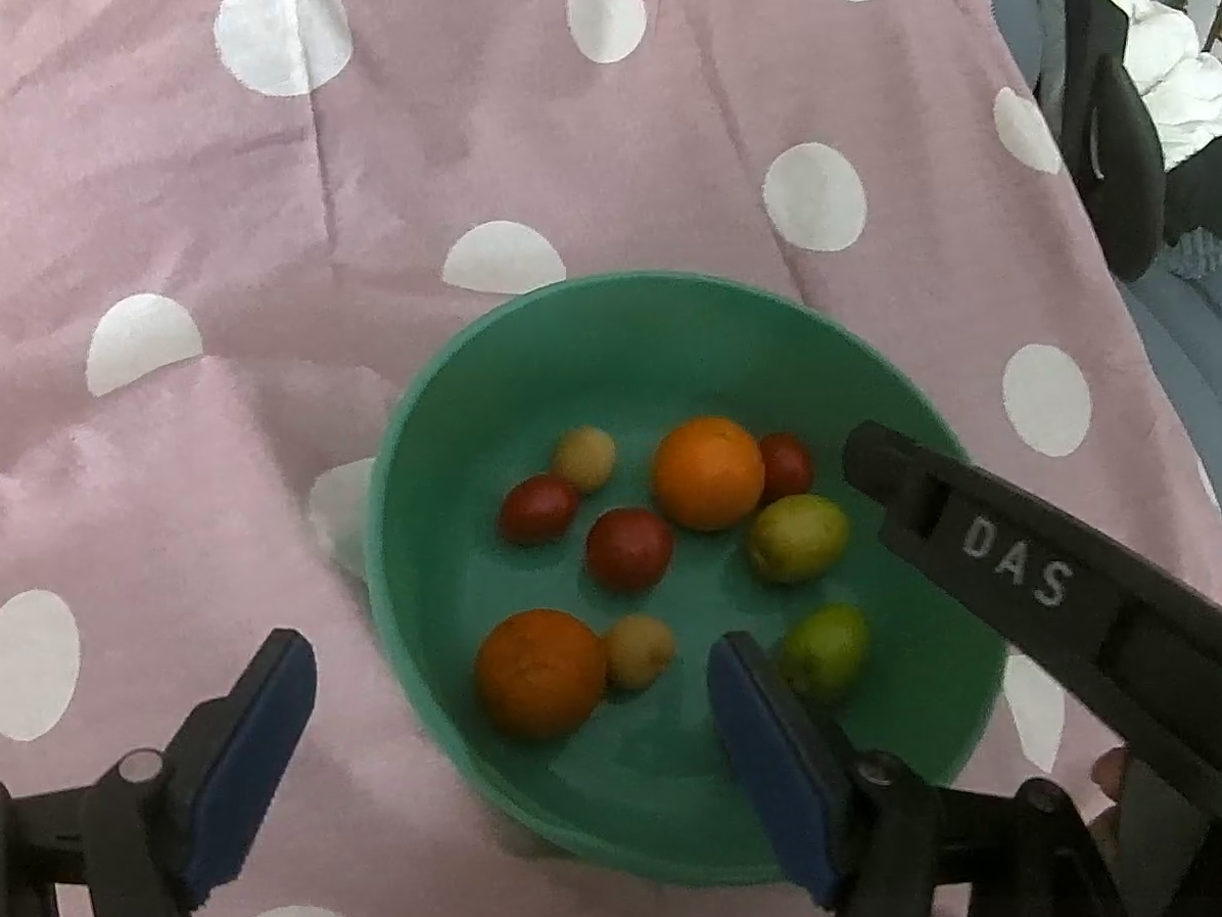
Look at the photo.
Set the gripper width for the red round fruit at 627,544: how wide is it?
Approximately 1.3 inches.
Need depth of the white circle at 281,23 from the camera.
Depth: 8.5 inches.
